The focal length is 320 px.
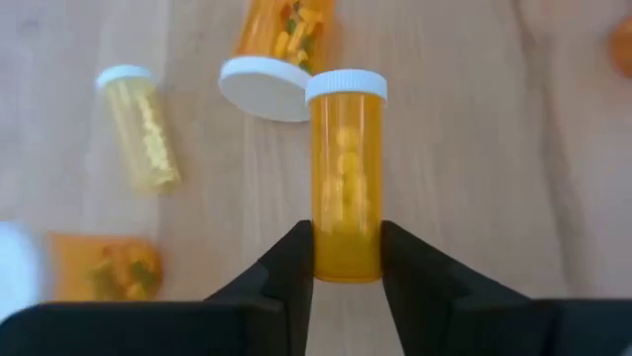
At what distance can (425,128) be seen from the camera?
150 millimetres

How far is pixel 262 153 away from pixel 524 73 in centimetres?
13.0

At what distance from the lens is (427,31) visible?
0.524 feet

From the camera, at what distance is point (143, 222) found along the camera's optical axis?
0.17m

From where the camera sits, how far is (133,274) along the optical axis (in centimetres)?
14.9

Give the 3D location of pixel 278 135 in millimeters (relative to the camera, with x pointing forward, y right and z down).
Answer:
(162, -20, -23)

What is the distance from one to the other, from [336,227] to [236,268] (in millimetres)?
79

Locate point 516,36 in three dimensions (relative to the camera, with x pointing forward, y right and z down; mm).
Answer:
(151, 95, -69)

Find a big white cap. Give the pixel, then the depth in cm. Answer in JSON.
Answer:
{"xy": [265, 87], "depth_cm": 13.1}

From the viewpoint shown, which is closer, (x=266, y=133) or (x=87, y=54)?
(x=266, y=133)

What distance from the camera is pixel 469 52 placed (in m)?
0.15

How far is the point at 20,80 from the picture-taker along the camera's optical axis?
7.86 inches

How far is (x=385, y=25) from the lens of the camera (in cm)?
16.4

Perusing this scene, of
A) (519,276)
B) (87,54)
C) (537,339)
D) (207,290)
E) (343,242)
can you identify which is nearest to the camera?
(537,339)

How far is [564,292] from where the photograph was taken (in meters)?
0.13

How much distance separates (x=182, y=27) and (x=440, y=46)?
0.478ft

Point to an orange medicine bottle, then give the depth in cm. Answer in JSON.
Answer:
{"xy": [346, 168], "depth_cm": 9.4}

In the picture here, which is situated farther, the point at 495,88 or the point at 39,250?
the point at 495,88

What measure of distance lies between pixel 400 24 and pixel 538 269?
0.13 m
